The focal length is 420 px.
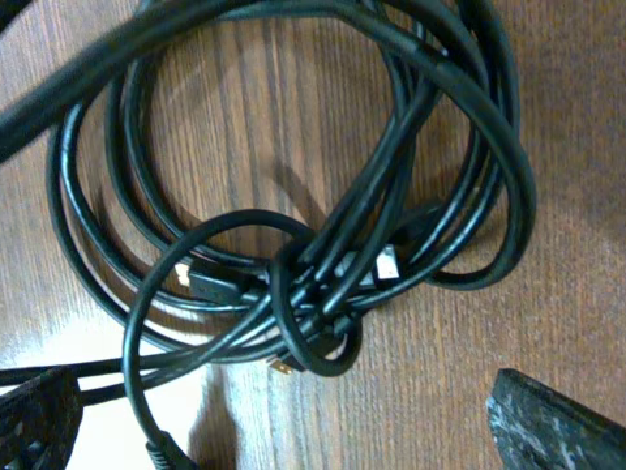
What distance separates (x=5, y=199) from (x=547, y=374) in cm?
23.1

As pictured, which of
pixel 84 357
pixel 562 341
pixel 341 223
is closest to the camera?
pixel 341 223

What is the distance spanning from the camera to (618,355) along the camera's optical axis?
15.2 cm

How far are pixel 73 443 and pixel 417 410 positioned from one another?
0.122m

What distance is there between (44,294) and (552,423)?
0.194 metres

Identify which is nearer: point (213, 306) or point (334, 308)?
point (334, 308)

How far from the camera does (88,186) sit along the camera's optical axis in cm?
17.2

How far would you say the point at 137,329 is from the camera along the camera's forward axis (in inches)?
5.62

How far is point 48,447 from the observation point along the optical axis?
0.080 m

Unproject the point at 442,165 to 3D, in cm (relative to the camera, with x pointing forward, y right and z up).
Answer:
(15.1, 4.5, 2.4)

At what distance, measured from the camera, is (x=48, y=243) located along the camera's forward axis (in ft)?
0.586

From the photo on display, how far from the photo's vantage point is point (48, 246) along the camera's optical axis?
7.04 inches

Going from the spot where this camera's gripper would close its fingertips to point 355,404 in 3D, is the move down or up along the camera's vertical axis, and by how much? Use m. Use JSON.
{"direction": "down", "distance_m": 0.032}

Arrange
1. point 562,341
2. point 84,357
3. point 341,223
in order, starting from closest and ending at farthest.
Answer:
point 341,223 → point 562,341 → point 84,357

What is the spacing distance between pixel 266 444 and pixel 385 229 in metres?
0.109

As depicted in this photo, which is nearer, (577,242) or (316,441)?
(577,242)

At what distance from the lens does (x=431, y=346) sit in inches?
6.34

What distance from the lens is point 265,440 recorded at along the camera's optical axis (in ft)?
0.577

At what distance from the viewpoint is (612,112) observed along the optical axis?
142 mm

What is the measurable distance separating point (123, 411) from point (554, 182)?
0.645ft

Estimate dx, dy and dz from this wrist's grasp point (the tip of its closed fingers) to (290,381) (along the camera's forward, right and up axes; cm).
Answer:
(7.6, -0.3, -2.5)

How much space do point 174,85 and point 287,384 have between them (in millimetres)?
127

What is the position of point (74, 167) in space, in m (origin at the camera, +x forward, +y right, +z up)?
(0.167, -0.098, 0.028)

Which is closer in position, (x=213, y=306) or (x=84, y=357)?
(x=213, y=306)

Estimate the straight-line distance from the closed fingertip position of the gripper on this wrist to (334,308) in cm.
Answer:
4.4

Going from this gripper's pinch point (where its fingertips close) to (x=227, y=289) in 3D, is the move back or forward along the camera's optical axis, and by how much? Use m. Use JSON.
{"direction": "forward", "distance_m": 0.053}

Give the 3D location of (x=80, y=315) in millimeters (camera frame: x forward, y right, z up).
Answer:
(181, -103, -36)
